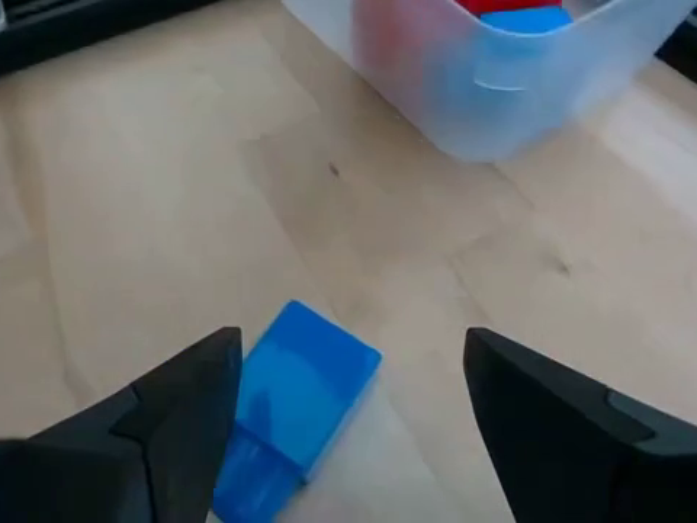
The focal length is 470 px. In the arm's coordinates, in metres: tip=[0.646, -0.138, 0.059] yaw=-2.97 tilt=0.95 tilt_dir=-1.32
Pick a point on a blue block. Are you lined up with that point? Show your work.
Blue block: at (311, 365)
Going straight down, the gripper lands at: (357, 380)
Gap right in the picture: about -0.012 m
Gap up in the picture: about 0.004 m
Picture right, in the arm's axes = (cos(yaw), sin(yaw)) = (cos(-2.97), sin(-2.97)) = (-0.985, -0.171)
Picture up, in the arm's axes = (-sin(yaw), cos(yaw)) = (0.171, -0.985)
Move = gap right * picture right + gap up * picture up = -0.012 * (-0.985, -0.171) + 0.004 * (0.171, -0.985) = (0.013, -0.002) m
New position = tip + move = (0.646, -0.138) + (0.013, -0.002) = (0.659, -0.140) m
Length of the move = sqrt(0.013^2 + (-0.002)^2) = 0.013 m
Lined up (within 0.02 m)? 0.013 < 0.02, so yes
